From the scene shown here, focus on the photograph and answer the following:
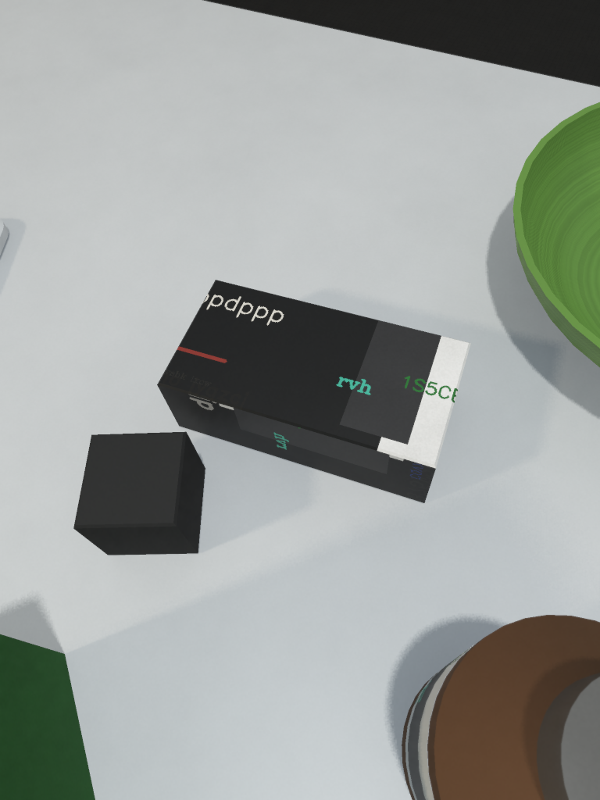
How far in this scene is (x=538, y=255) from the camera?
0.259 metres

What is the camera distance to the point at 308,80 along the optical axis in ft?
1.203

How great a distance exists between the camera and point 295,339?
0.747 feet

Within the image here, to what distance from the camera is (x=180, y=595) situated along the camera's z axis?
218 mm

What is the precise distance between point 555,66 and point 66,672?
191.1 centimetres

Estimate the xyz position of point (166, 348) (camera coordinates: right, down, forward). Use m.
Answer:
(-0.061, -0.024, 0.273)

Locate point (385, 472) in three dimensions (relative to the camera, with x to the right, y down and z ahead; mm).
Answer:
(31, 26, 216)

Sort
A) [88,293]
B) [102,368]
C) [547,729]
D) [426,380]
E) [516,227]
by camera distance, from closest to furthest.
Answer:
[547,729]
[426,380]
[516,227]
[102,368]
[88,293]

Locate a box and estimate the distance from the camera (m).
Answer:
(317, 387), 0.216 m

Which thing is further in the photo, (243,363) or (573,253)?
(573,253)

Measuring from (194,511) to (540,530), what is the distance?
0.128 meters

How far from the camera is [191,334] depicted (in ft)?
0.761

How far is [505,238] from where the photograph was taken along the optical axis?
0.959 feet

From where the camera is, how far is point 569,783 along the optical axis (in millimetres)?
85

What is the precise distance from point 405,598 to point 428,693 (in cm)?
5.6

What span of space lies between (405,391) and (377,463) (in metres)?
0.028

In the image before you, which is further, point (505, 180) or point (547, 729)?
point (505, 180)

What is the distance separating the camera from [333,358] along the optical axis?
22.2 centimetres
